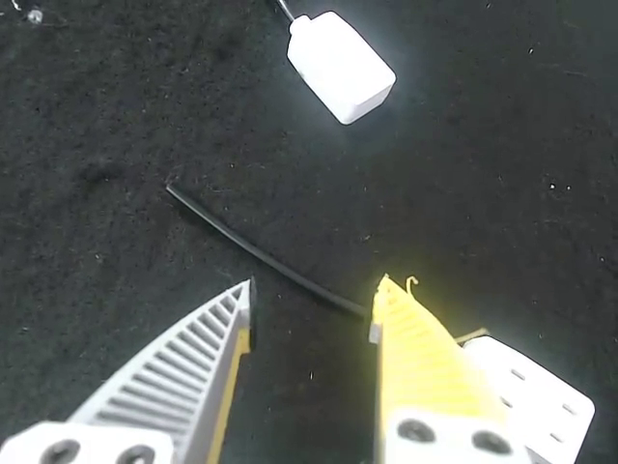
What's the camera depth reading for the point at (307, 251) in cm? 18.4cm
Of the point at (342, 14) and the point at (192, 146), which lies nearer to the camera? the point at (192, 146)
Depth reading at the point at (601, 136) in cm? 23.9cm
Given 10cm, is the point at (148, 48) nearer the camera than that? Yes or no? no
